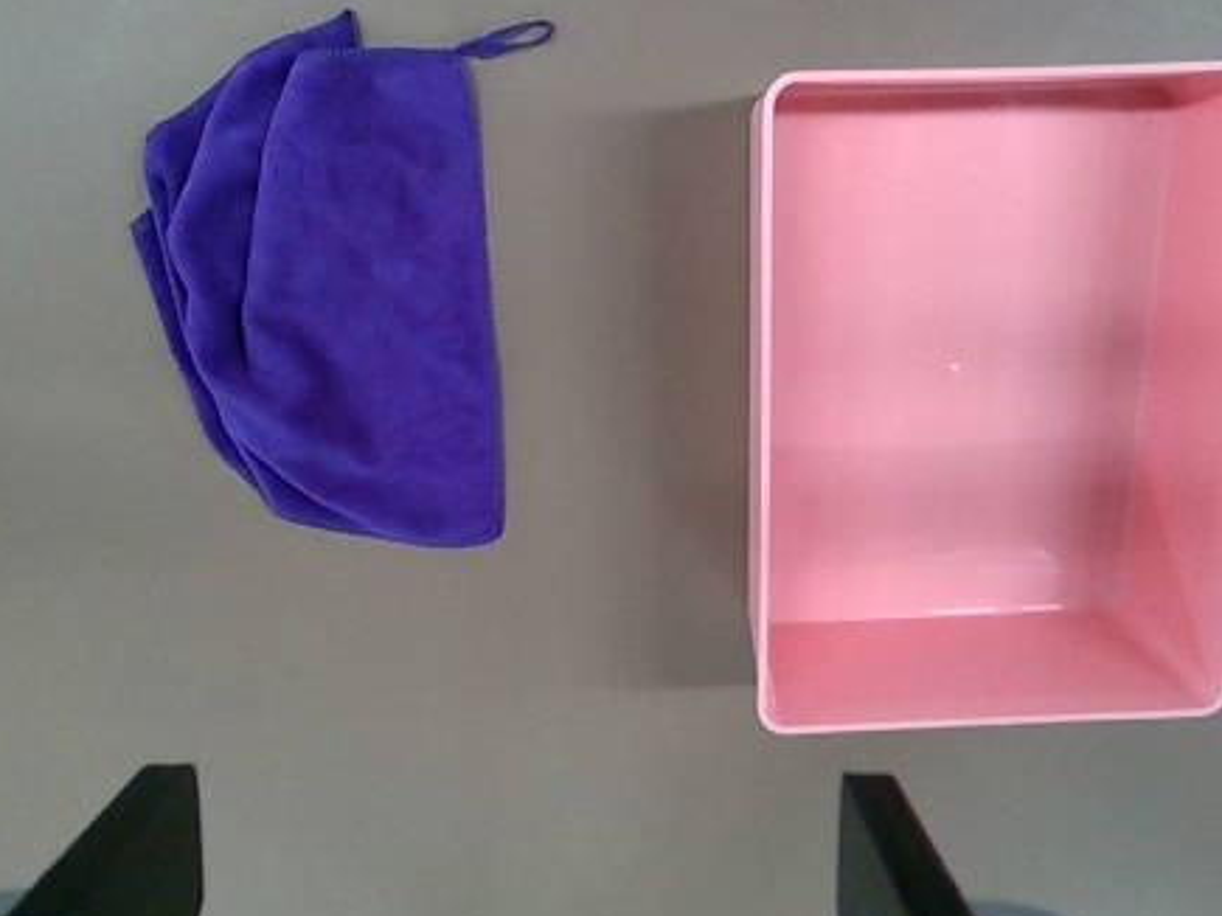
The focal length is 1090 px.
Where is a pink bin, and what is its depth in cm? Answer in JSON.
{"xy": [1023, 268], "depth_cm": 58.3}
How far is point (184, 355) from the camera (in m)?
0.589
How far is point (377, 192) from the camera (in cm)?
56.4
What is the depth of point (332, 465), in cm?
59.4
